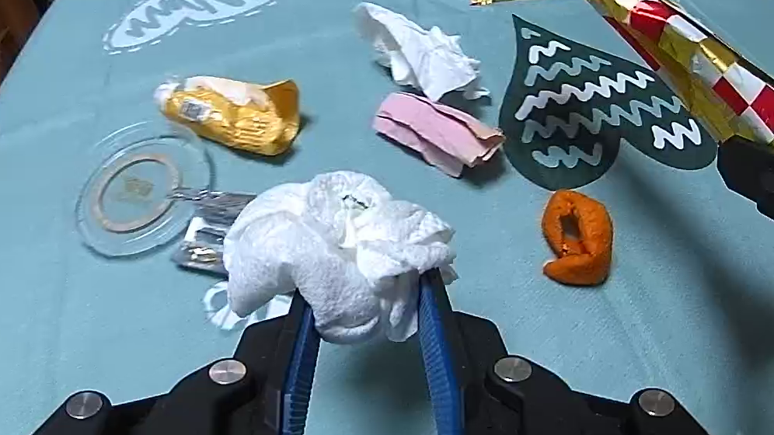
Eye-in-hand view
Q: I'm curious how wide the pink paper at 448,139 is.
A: ~0.028m.
